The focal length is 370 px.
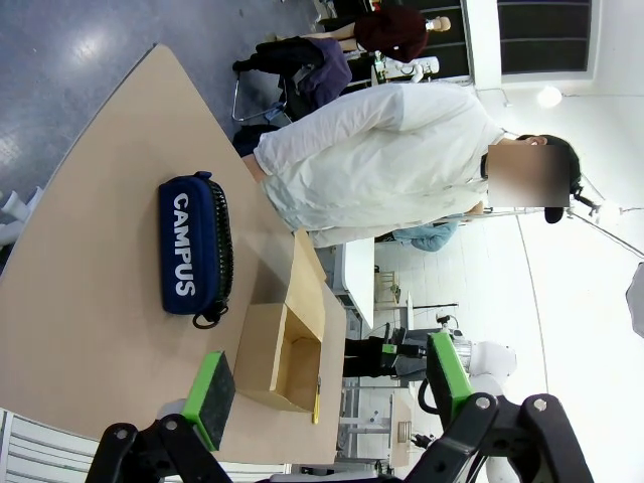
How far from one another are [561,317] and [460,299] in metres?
1.362

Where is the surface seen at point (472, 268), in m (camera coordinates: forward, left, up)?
(4.457, -1.941, -0.275)

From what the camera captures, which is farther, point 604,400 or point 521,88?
point 521,88

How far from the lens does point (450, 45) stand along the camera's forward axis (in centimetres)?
438.4

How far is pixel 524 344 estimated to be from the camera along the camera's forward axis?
151.39 inches

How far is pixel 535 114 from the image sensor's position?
4.451 meters

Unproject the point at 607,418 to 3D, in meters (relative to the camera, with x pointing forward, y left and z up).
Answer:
(3.026, -3.377, -2.029)

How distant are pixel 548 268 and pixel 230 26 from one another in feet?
14.560

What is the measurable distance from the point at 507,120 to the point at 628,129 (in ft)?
6.570

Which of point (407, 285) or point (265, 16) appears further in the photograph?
point (407, 285)

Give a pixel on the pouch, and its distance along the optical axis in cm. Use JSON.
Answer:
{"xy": [196, 247], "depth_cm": 49.2}

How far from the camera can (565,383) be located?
3453 mm

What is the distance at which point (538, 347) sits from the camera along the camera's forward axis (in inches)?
148.15

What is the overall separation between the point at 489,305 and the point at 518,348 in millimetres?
667

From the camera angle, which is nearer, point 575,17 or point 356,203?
point 356,203

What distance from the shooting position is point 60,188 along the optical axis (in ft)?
1.140

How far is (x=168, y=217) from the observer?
505 millimetres

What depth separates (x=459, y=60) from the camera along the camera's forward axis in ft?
15.010
